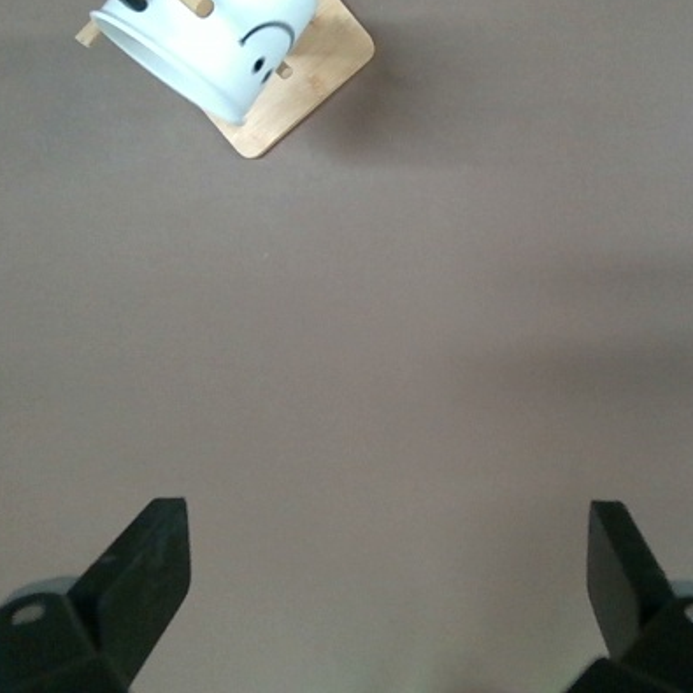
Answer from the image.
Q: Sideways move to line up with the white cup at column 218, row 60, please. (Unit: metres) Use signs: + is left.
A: 0.099
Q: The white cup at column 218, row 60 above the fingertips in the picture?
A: yes
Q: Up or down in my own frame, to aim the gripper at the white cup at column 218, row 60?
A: up
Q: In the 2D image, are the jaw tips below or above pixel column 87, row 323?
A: below
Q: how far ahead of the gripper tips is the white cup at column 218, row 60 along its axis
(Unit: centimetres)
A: 19.6
